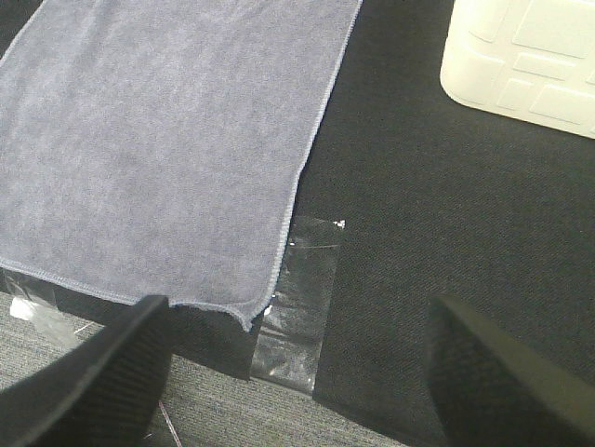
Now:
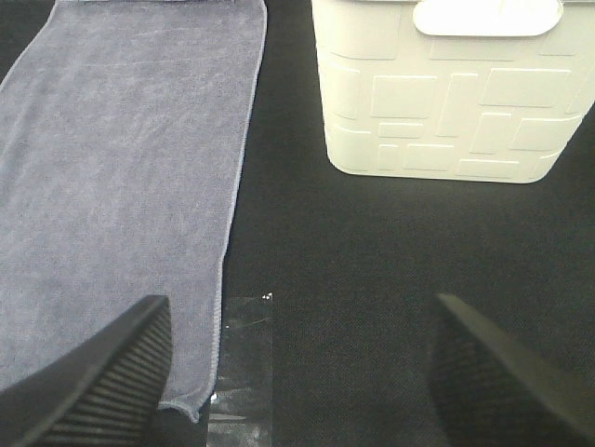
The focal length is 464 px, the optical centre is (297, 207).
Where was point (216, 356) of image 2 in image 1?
[276, 271]
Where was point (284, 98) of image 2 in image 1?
out of view
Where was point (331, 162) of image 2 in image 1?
[442, 86]
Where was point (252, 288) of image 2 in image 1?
[325, 210]
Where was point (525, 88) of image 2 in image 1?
out of view
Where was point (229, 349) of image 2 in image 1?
[290, 268]
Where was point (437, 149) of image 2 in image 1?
[579, 97]
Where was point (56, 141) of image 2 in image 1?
[147, 2]
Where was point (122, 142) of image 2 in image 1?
[215, 16]
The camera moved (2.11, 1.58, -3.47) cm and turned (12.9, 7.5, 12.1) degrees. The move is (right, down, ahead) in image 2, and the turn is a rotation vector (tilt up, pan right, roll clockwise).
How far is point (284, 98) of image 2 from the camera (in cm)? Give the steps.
In image 1: out of view, so can't triangulate
Depth by eye ≈ 53.9 cm
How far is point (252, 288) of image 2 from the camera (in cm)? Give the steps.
In image 1: (325, 210)
Lens distortion: small
With the camera's turn undone = (325, 210) rotated by (-12.9, -7.5, -12.1) degrees = (276, 316)
Disparity in y = 316 − 288 = 28 px
Pixels from centre = 316 − 207 = 109 px
Depth = (focal length × move down − pixels from centre × move ahead) ÷ disparity = (464 × 1.58 − 109 × (-3.47)) ÷ 28 = (733.12 − (-378.23)) ÷ 28 = 1111.35 ÷ 28 = 39.7 cm
